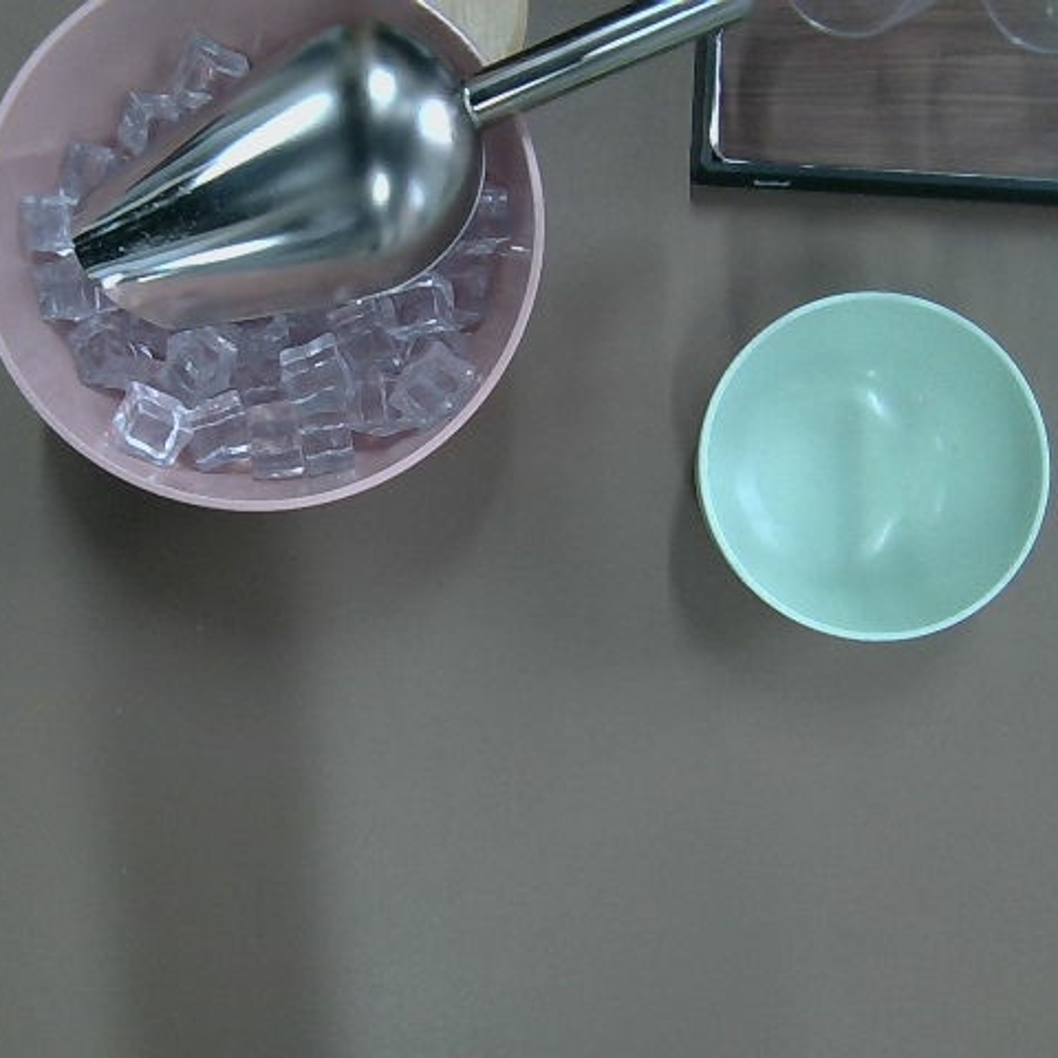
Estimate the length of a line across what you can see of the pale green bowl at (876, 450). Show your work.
Actual size: about 13.5 cm
Opposite edges: (872, 294), (872, 640)
Size in pixels = 640 - 294 = 346 px
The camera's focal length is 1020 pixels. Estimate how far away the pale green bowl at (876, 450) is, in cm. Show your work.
Distance = focal length * actual size / size in pixels = 1020 * 13.5 / 346 = 39.8 cm
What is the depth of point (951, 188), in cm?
44.4
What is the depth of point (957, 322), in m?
0.396
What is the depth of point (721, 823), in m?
0.438
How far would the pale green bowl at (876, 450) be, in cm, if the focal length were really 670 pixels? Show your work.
Distance = focal length * actual size / size in pixels = 670 * 13.5 / 346 = 26.1 cm
